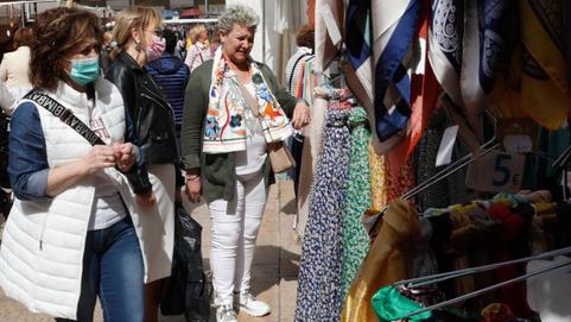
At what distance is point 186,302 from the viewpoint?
4.00 metres

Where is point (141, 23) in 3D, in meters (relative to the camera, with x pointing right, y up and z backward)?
(-0.83, 0.79, -4.04)

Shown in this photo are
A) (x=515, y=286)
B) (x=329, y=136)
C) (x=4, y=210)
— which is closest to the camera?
(x=515, y=286)

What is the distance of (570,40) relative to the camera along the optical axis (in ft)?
3.93

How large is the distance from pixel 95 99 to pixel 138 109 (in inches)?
16.2

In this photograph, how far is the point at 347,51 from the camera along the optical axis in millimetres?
1431

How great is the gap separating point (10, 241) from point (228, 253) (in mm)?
1541

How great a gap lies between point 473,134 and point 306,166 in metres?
3.08

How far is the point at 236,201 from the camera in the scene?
13.7 feet

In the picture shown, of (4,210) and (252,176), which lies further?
(4,210)

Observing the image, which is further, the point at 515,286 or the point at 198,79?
the point at 198,79

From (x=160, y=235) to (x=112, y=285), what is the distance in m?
0.51

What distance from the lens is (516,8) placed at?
1.25 meters

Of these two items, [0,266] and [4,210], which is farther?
[4,210]

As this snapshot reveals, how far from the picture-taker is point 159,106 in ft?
11.5

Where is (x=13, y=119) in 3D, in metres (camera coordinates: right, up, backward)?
(-1.10, 0.17, -2.84)

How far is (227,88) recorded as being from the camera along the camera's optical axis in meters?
4.08

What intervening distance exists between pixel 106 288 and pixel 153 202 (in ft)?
1.50

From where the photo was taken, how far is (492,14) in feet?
4.02

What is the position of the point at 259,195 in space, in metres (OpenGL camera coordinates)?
(-0.16, -0.20, -4.30)

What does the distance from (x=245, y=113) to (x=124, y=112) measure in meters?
1.08

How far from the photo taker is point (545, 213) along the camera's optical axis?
1786 mm

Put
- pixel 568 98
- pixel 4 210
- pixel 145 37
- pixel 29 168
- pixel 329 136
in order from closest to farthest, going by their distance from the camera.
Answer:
pixel 568 98, pixel 29 168, pixel 329 136, pixel 145 37, pixel 4 210
